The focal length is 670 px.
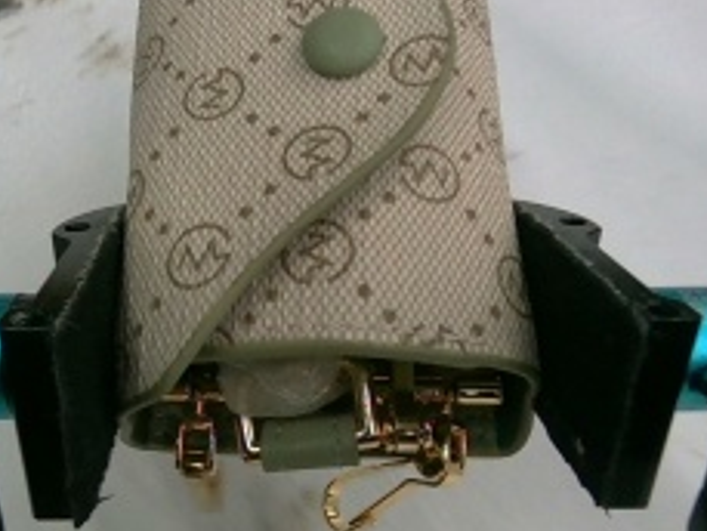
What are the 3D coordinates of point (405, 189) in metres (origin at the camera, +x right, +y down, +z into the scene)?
(0.007, -0.010, 0.092)

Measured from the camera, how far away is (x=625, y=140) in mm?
198

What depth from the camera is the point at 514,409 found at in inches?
3.84

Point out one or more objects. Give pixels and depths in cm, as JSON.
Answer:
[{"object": "beige key pouch", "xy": [313, 152], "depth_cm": 9.1}]

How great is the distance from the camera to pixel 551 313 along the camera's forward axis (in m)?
0.096

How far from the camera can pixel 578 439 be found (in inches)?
3.55

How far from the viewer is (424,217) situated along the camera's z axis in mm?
91

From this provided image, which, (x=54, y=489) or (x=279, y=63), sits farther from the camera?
(x=279, y=63)

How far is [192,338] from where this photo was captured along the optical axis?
84mm

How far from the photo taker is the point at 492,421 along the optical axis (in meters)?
0.099

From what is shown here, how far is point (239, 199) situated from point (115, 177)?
0.098m

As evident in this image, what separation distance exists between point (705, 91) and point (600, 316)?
6.16 inches

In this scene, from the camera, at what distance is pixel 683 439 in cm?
15.3

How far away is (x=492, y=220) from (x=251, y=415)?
0.043m

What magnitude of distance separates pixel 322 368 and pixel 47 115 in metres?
0.137

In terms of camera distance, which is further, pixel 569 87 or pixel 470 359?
pixel 569 87

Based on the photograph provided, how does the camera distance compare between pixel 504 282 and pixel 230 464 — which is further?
pixel 230 464

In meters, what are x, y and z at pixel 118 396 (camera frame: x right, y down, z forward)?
(-0.032, 0.018, 0.087)
